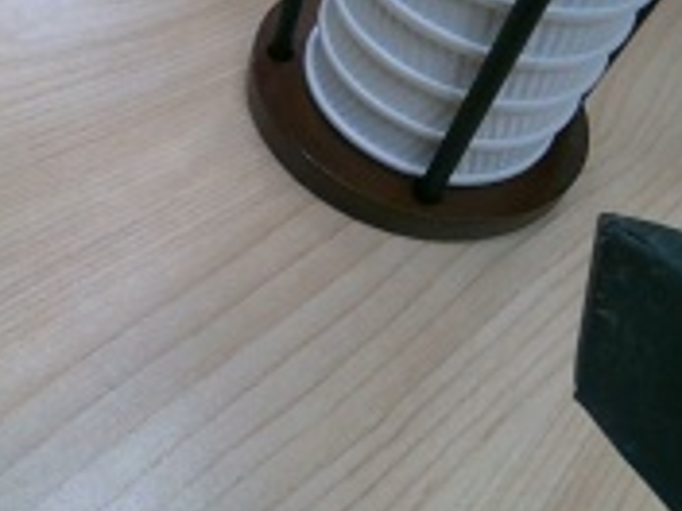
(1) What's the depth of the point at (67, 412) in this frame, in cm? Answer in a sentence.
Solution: The point at (67, 412) is at a depth of 18.7 centimetres.
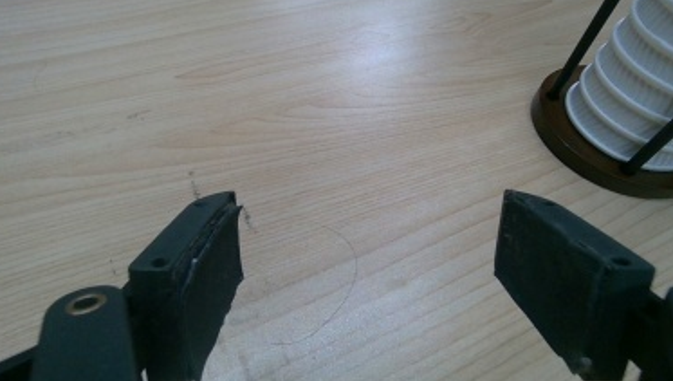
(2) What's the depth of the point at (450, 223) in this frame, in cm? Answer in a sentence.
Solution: The point at (450, 223) is at a depth of 20.3 centimetres.
